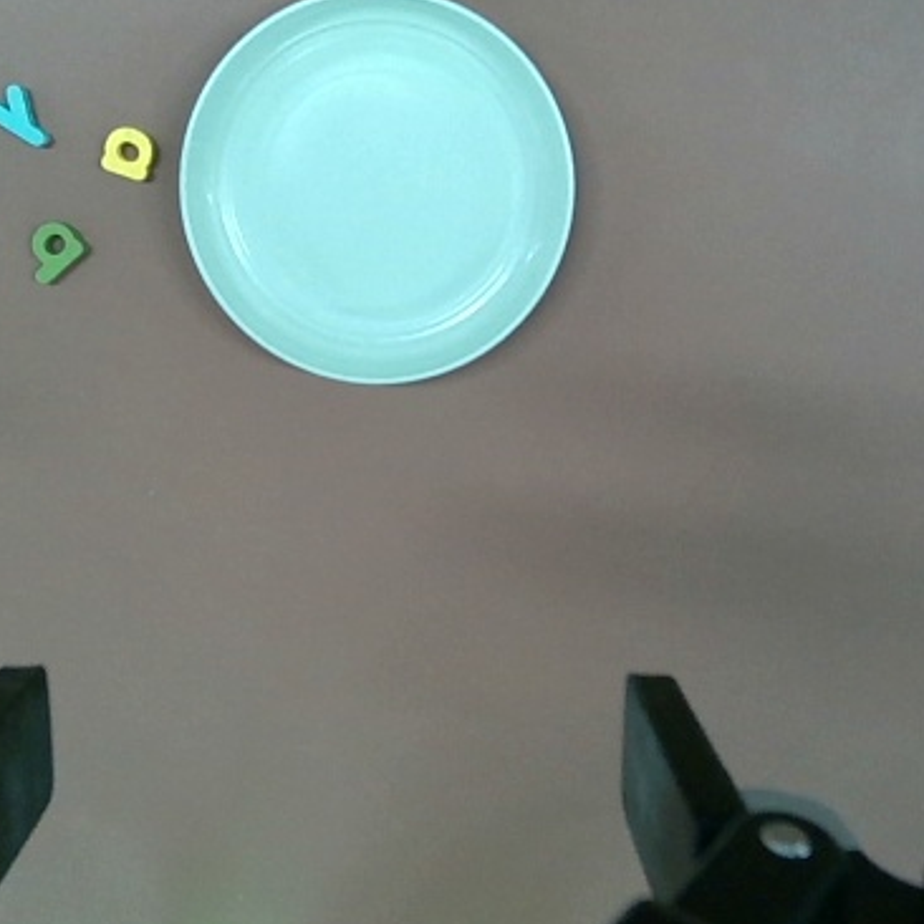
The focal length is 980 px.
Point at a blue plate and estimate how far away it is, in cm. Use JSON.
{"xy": [379, 152], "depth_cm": 50.8}
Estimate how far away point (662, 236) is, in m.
0.519
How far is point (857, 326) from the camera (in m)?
0.529
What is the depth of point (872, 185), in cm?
51.2
